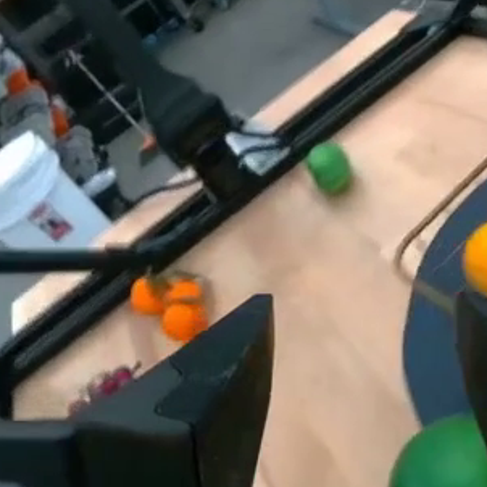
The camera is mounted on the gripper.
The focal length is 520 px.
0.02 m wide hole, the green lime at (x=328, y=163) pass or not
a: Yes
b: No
b
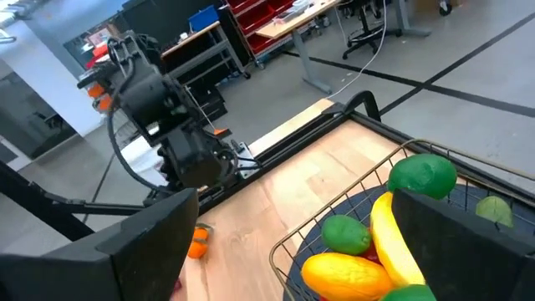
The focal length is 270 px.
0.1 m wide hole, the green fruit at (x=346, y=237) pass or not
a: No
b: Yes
b
